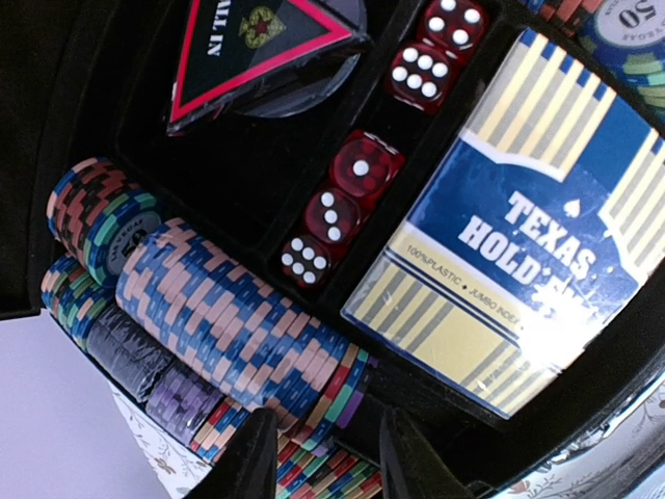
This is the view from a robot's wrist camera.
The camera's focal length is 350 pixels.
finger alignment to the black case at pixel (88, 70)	Left by 0.079 metres and up by 0.101 metres.
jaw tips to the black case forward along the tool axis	0.041 metres.
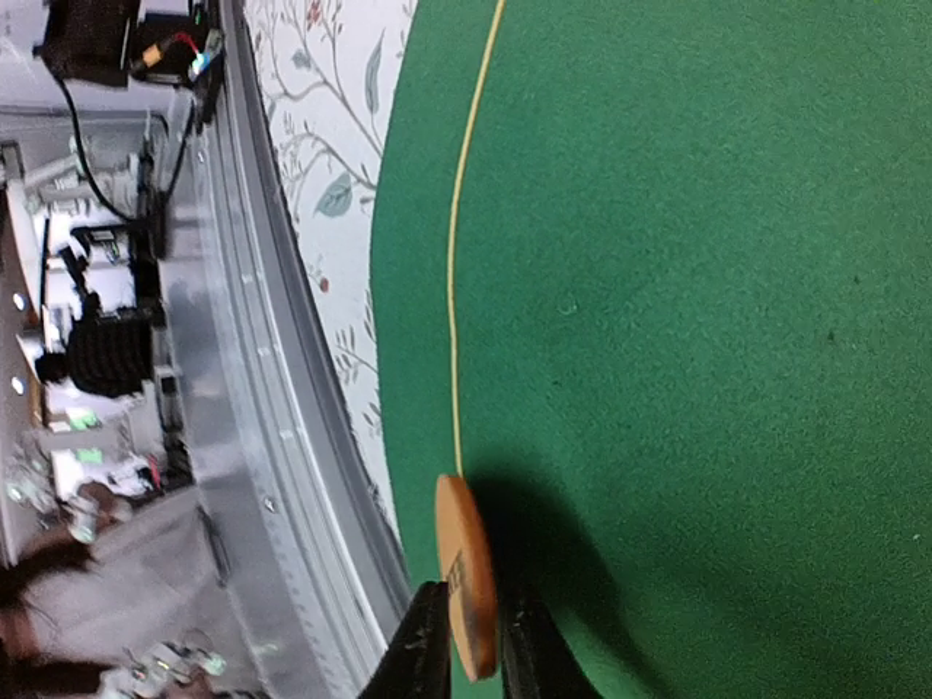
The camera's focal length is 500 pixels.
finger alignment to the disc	Left by 0.003 metres and up by 0.014 metres.
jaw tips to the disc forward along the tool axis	0.007 metres.
